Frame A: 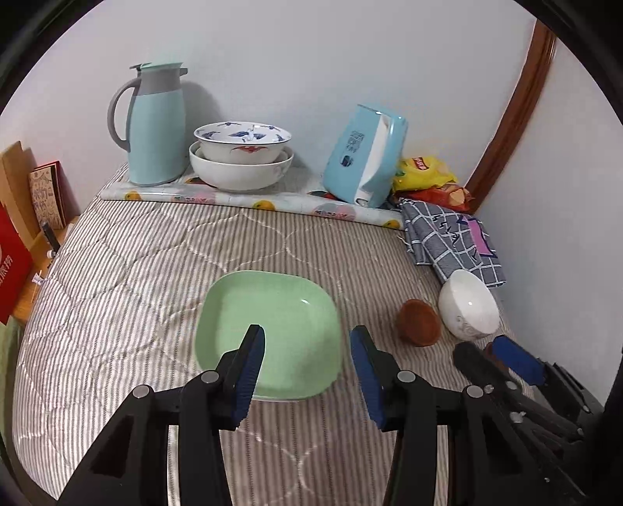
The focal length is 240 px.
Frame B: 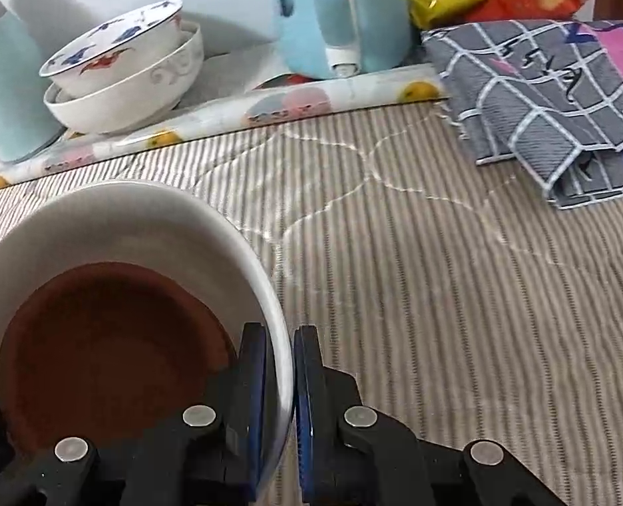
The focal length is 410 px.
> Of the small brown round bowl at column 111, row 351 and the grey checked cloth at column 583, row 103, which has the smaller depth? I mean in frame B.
the small brown round bowl
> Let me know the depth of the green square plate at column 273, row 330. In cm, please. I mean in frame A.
approx. 25.9 centimeters
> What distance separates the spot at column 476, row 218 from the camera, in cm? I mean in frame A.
approx. 49.1 centimeters
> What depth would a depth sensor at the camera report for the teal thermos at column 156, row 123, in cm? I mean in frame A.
approx. 28.8 centimeters
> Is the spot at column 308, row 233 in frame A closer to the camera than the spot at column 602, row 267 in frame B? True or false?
false
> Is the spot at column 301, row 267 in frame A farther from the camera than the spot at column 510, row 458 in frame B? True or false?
true
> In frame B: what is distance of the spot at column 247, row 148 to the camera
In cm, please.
approx. 35.7 centimeters
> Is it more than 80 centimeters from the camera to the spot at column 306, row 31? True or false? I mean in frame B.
false
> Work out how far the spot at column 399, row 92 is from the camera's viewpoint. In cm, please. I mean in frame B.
approx. 34.1 centimeters
